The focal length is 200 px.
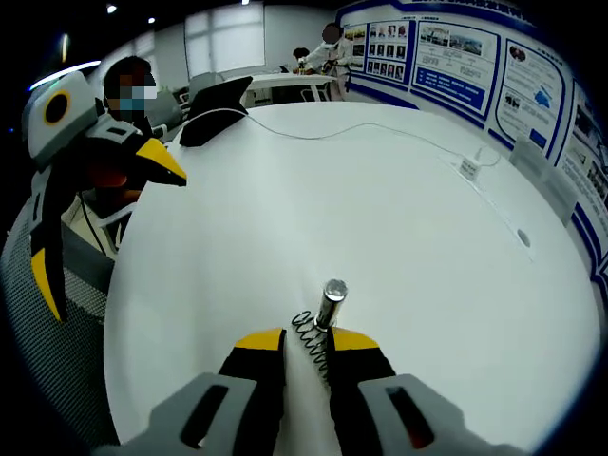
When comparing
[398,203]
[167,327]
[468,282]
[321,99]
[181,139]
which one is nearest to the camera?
[167,327]

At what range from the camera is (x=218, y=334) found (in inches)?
4.81

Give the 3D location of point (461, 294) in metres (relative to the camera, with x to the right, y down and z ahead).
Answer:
(0.144, 0.056, 0.142)

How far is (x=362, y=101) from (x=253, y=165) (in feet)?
12.38

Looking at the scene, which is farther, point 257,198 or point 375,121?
point 375,121

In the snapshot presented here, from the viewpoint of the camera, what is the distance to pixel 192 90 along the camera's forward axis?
1.75 m

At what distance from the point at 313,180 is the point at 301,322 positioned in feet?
0.56

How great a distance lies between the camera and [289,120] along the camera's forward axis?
41.6 centimetres

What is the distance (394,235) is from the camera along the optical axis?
0.19m

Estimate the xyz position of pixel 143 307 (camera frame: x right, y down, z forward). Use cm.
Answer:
(-14.8, 6.6, 12.6)

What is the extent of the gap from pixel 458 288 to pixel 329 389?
0.15m

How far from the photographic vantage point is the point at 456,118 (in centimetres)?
146.6

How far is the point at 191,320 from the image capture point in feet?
0.42

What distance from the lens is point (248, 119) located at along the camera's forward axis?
0.44 meters

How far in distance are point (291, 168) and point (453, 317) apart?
25.8 centimetres

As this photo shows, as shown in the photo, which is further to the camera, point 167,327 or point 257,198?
point 257,198

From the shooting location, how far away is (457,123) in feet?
4.87
